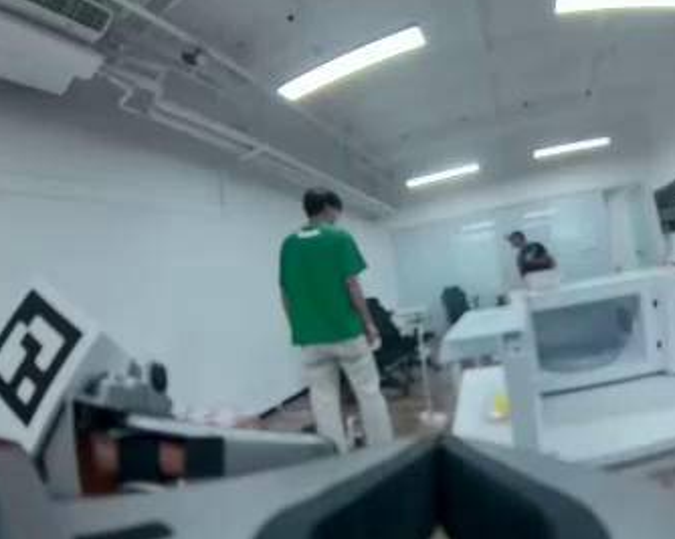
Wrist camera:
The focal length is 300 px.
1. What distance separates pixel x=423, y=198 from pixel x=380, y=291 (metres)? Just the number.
2.15
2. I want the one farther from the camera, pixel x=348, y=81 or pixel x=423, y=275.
pixel x=423, y=275
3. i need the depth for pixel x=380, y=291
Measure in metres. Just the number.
5.73
